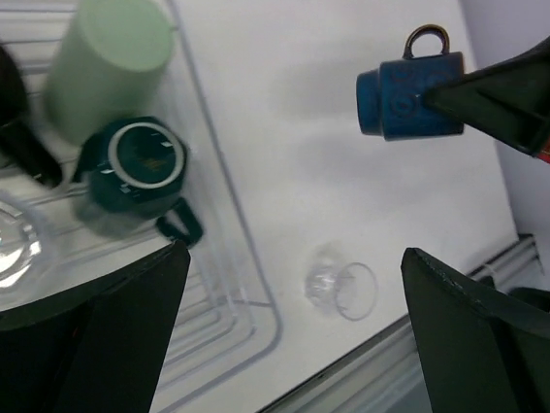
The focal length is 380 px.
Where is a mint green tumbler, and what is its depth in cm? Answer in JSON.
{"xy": [113, 55], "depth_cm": 24.1}
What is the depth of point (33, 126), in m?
0.329
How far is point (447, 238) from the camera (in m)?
0.638
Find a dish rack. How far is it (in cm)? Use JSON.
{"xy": [227, 326], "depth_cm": 41.0}
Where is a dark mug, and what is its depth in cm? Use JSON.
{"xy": [393, 113], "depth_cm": 28.9}
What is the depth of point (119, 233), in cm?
32.0
